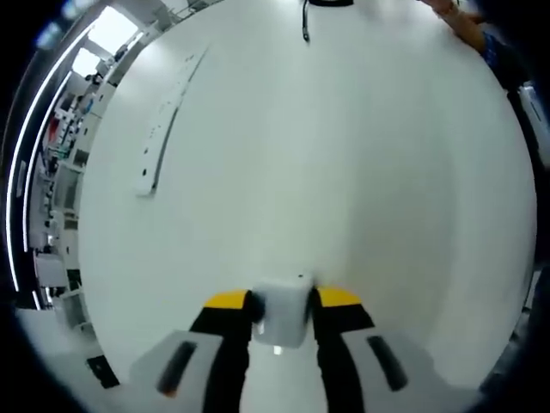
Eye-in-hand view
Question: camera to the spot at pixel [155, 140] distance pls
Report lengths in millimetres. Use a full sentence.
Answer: The distance from the camera to the spot at pixel [155, 140] is 206 mm.

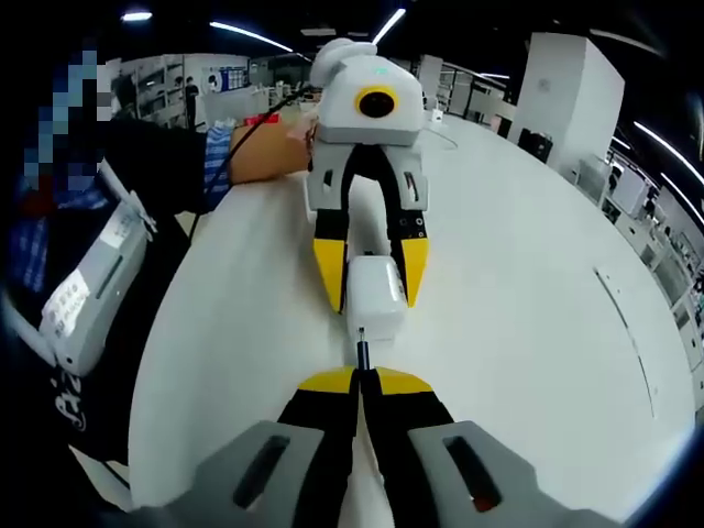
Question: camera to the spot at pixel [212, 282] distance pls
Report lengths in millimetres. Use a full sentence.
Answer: The distance from the camera to the spot at pixel [212, 282] is 172 mm.

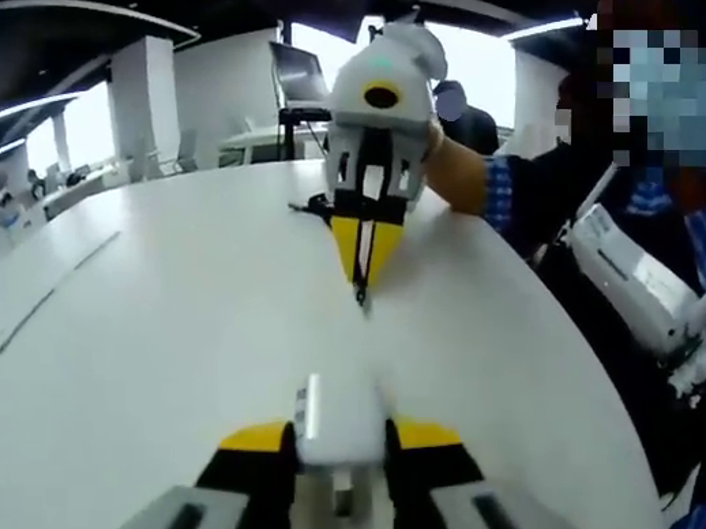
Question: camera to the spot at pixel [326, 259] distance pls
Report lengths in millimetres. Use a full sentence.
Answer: The distance from the camera to the spot at pixel [326, 259] is 274 mm.

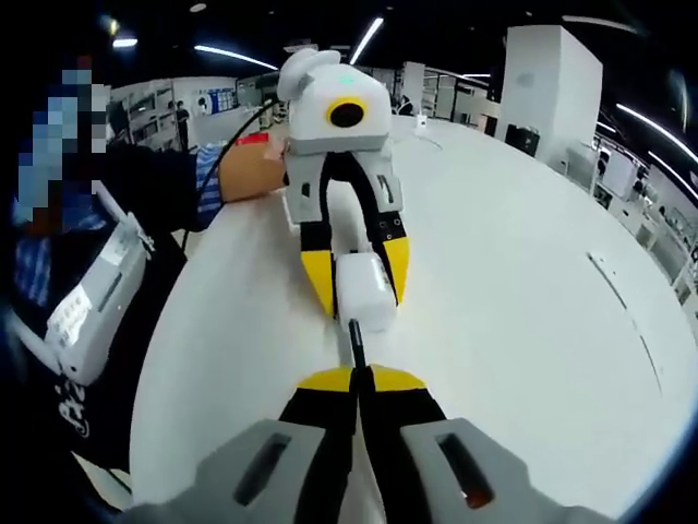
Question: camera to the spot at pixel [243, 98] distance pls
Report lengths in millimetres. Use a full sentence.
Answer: The distance from the camera to the spot at pixel [243, 98] is 3698 mm.

